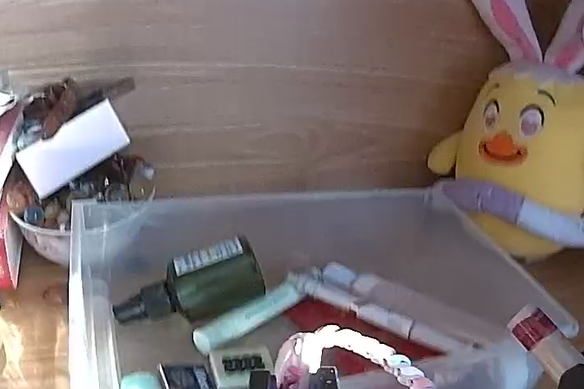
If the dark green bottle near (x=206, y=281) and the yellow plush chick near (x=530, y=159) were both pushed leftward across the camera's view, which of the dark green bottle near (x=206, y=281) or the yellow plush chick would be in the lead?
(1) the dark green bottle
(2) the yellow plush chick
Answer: (1) the dark green bottle
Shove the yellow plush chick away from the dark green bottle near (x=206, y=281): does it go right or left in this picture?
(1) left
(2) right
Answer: (2) right
